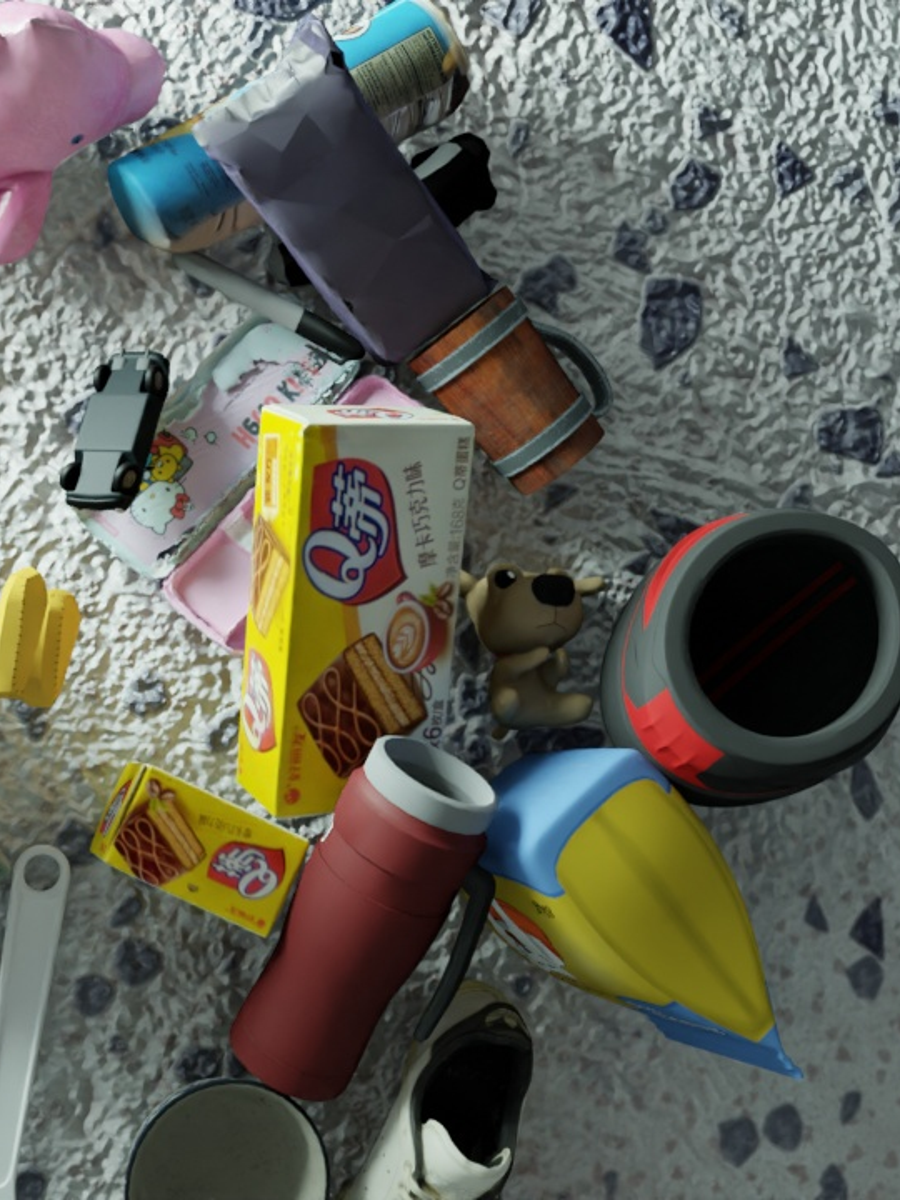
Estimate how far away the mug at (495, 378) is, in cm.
97.6
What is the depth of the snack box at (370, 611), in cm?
88.3
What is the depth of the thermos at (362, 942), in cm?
85.9
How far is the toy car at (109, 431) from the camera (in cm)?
90.5
